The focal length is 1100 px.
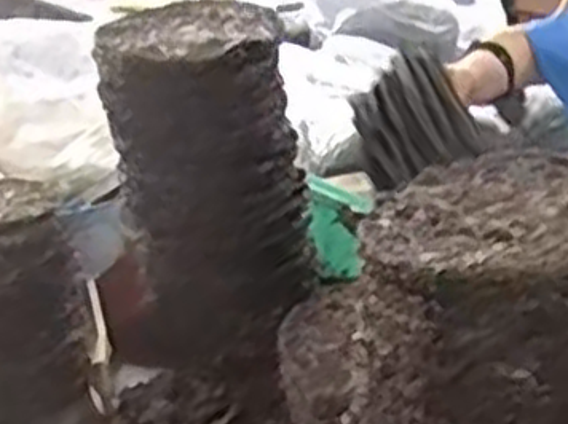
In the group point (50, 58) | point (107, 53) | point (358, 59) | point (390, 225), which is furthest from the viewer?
point (358, 59)

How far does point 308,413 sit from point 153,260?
446 millimetres

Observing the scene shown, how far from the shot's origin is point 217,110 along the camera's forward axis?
3.980 feet

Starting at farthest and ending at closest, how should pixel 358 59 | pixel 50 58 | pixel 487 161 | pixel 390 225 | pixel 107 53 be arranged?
pixel 358 59, pixel 50 58, pixel 107 53, pixel 487 161, pixel 390 225

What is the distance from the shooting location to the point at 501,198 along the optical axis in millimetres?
735

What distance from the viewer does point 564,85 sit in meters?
1.519

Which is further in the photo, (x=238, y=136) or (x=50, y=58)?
(x=50, y=58)

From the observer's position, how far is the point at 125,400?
1.239 metres

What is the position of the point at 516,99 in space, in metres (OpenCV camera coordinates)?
(0.301, -0.146, 1.423)

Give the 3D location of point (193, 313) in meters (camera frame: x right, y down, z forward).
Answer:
(-0.108, 0.122, 1.317)

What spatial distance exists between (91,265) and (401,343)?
97.2 centimetres

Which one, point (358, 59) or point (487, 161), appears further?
point (358, 59)

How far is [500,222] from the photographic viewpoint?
69.7 centimetres

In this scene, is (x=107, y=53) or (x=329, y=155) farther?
(x=329, y=155)

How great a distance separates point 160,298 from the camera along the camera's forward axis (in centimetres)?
135.2

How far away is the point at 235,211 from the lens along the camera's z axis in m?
1.275

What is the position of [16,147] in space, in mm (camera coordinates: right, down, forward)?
(-416, -100, 1736)

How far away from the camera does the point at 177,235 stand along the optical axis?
130.5 centimetres

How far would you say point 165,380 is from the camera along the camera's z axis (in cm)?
126.6

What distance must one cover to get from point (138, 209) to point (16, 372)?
0.236m

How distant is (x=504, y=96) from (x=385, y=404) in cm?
77.9

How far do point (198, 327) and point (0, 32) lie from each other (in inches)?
27.17

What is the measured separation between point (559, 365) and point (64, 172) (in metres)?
1.222
